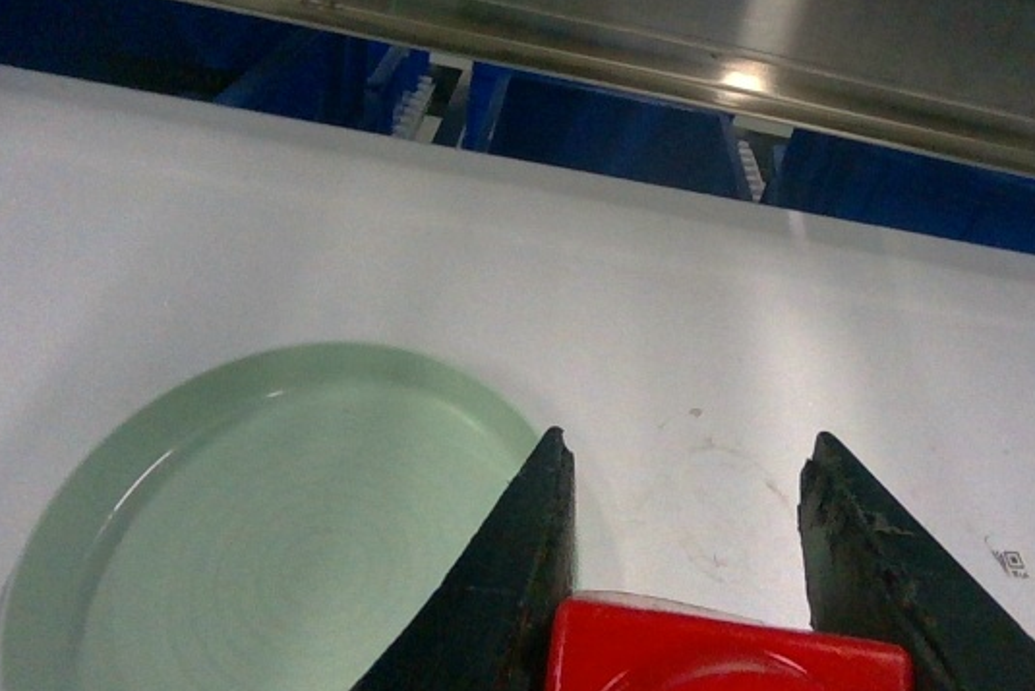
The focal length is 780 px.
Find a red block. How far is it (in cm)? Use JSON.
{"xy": [627, 664], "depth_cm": 6.8}
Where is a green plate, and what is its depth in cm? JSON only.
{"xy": [231, 558], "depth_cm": 27.3}
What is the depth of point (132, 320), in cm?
33.8
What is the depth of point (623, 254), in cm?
43.8
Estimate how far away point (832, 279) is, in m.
0.463
